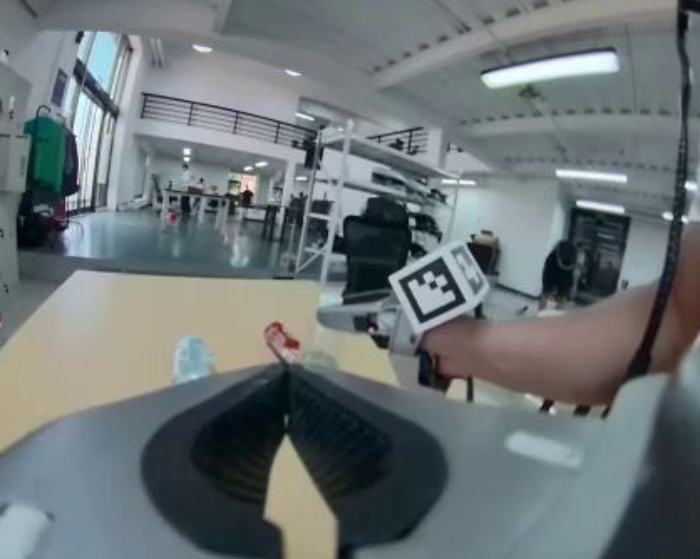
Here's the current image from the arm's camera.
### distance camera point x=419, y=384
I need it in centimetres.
31.5 cm.

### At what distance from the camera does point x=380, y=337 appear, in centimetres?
32.9 cm.

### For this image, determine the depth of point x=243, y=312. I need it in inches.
29.5 in.

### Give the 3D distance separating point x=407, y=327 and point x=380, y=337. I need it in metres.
0.050 m.

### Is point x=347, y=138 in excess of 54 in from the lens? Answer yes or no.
Yes.

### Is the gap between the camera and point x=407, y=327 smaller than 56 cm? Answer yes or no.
Yes.

